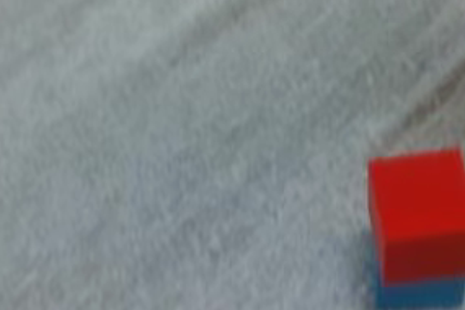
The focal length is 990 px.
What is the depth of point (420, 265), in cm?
38.7
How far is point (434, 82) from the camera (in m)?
0.50
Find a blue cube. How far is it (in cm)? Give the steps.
Pixel: (418, 292)
Endpoints: (376, 288), (463, 299)
Size in the image = √((463 − 376)² + (299 − 288)²) = 88 px
Physical size ≈ 3.8 cm
Distance = focal length × physical size / size in the image = 990 × 3.8 / 88 = 42.8 cm
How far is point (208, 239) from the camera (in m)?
0.46
